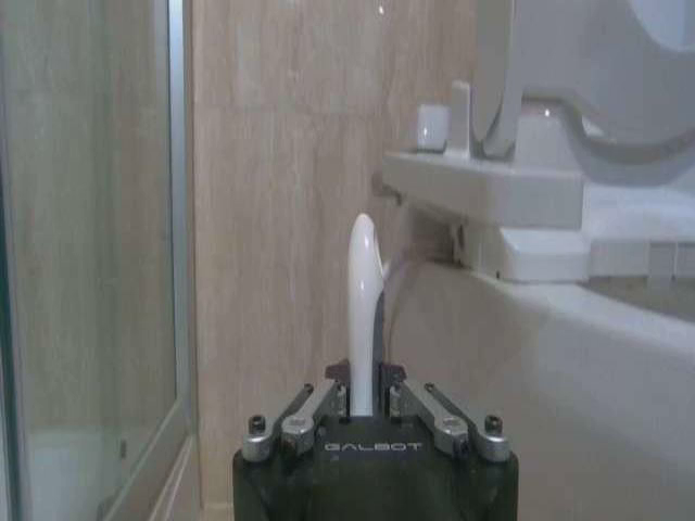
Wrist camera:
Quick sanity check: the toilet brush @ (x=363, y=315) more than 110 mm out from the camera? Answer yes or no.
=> yes
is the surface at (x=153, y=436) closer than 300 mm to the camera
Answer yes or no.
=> no
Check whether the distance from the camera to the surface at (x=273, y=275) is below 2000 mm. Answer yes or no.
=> yes
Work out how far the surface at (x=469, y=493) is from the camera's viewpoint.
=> approximately 105 mm
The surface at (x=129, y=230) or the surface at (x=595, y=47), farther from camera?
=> the surface at (x=129, y=230)
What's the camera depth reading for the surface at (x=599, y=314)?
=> approximately 240 mm
